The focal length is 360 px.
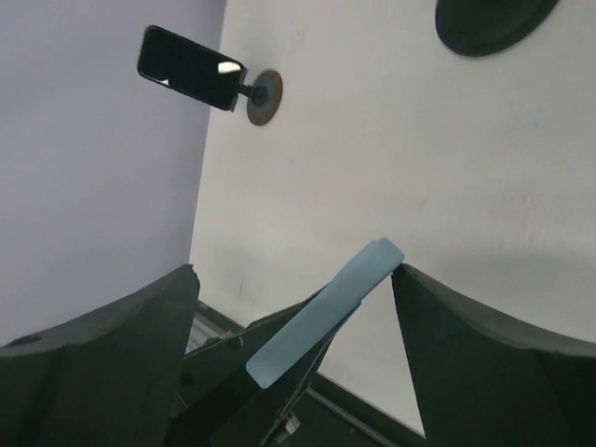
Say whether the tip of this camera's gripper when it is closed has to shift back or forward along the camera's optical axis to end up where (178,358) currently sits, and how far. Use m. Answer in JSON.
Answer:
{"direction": "back", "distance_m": 0.025}

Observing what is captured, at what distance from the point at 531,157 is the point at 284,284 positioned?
1.132ft

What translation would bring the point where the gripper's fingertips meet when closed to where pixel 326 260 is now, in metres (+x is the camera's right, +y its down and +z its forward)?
(0.037, 0.024, 0.323)

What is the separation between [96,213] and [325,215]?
48.7 cm

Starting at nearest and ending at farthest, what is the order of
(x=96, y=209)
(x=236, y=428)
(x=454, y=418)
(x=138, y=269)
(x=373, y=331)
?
(x=454, y=418) < (x=236, y=428) < (x=373, y=331) < (x=96, y=209) < (x=138, y=269)

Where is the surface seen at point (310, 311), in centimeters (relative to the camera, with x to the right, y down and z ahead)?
(0.4, 3.0, 13.2)

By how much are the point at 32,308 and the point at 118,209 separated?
233 millimetres

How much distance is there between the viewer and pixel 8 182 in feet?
2.01

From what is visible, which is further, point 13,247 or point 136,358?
point 13,247

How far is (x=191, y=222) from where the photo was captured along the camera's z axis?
84.1 cm

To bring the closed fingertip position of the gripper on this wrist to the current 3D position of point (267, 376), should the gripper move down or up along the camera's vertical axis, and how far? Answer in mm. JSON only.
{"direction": "down", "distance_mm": 36}

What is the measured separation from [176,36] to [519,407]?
0.58 m

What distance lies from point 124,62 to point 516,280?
758 mm

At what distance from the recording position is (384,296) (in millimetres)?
403

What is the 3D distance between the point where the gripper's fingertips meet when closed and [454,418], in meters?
0.08

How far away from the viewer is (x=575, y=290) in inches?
10.82

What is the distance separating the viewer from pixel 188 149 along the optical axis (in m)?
0.81

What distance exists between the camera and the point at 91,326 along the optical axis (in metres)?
0.08

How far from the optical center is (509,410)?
0.07 m

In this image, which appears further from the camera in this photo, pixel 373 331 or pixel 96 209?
pixel 96 209

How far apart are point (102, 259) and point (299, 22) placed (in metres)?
0.57

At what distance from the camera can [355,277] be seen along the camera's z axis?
0.13 meters

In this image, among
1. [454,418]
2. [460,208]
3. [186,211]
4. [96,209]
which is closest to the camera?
[454,418]

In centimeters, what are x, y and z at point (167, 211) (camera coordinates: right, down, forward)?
(-29.1, -3.7, 80.0)

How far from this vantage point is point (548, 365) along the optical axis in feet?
0.18

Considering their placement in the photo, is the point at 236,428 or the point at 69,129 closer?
the point at 236,428

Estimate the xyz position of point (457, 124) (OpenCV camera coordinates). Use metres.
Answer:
(0.156, -0.103, 0.356)
